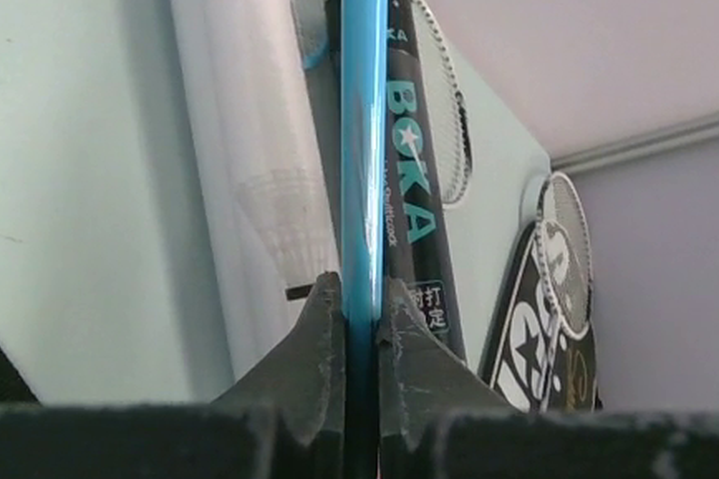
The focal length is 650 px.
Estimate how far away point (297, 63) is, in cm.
34.7
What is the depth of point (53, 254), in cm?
28.4
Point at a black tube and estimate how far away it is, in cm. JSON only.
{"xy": [414, 227], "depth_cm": 43.4}
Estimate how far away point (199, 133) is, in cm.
33.5
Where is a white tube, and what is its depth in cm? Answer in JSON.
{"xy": [242, 70], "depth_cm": 32.6}
